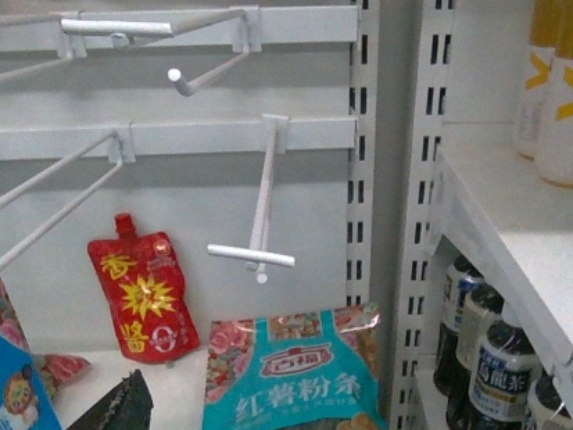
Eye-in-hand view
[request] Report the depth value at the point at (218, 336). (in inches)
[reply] about 25.5 inches
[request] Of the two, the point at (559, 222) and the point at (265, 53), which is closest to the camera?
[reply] the point at (559, 222)
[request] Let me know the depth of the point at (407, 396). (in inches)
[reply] about 27.9 inches
